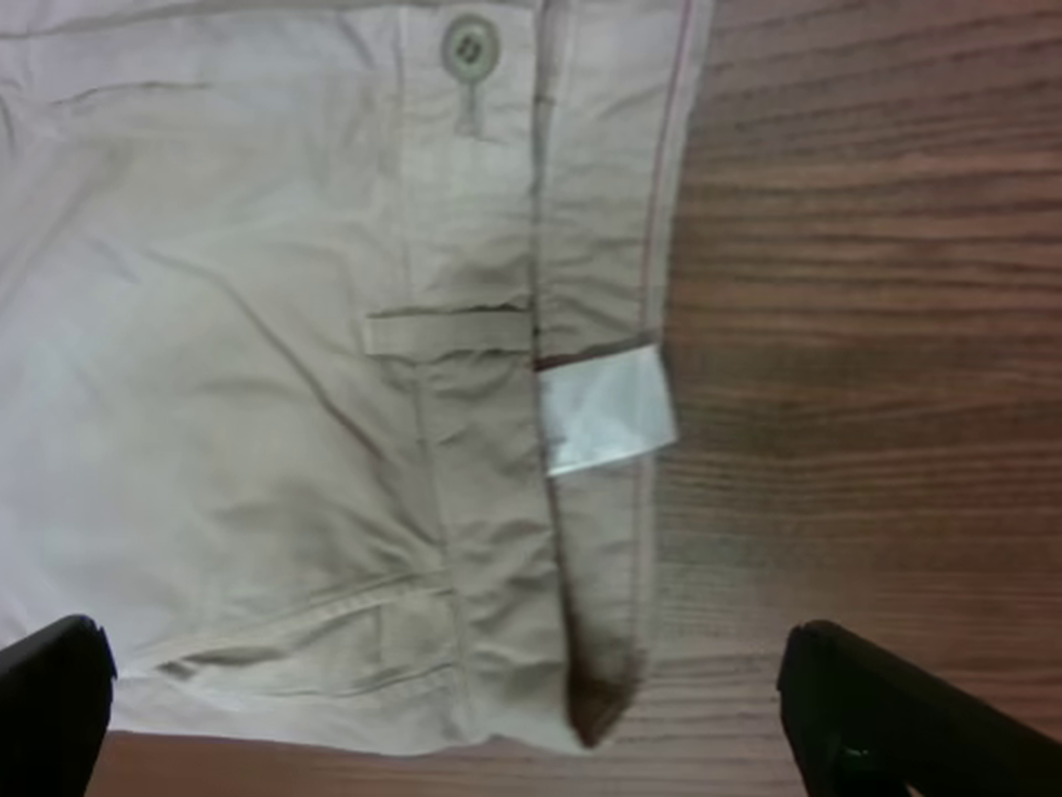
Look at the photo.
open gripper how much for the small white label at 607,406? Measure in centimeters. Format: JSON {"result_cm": 4.3}
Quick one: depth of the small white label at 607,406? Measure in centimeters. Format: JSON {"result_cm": 24.6}
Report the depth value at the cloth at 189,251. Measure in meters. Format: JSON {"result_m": 0.262}
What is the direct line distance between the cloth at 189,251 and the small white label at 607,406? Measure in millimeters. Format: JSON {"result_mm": 160}
